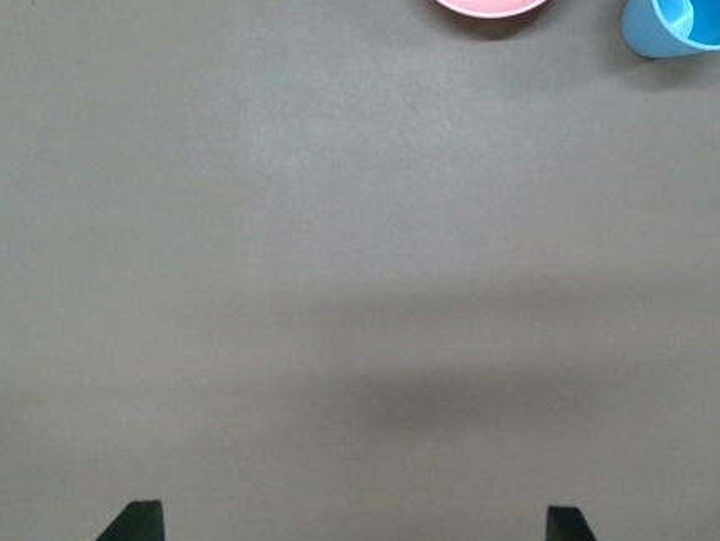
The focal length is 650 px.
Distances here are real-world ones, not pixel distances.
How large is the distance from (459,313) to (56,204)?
1.141ft

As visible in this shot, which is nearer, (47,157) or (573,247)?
(573,247)

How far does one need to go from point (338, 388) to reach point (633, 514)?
28.0 cm

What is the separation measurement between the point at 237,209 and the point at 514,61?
251mm

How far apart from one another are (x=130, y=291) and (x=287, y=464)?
0.658ft

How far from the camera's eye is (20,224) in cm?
56.3

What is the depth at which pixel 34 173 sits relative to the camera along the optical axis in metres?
0.556

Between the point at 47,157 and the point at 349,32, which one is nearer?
the point at 349,32

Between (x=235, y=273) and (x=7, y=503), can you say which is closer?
(x=235, y=273)

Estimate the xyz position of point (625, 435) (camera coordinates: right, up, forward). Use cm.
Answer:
(22.6, -14.1, 53.5)

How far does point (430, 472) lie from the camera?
55.7 cm

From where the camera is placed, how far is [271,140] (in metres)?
0.532

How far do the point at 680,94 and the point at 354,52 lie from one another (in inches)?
10.15

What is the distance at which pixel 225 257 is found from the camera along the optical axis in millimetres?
549

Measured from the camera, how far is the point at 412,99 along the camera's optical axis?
1.693 feet

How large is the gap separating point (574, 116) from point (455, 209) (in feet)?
0.388

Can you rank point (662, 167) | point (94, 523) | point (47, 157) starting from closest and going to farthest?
point (662, 167) → point (47, 157) → point (94, 523)

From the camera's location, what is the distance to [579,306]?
20.64 inches

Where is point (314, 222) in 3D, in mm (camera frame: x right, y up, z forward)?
(-36, 39, 537)

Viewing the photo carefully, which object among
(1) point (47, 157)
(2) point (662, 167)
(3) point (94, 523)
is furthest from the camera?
(3) point (94, 523)

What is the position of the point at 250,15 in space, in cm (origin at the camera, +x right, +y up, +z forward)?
(-8.5, 20.0, 52.0)

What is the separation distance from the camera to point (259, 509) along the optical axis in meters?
0.578

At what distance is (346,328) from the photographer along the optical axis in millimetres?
547
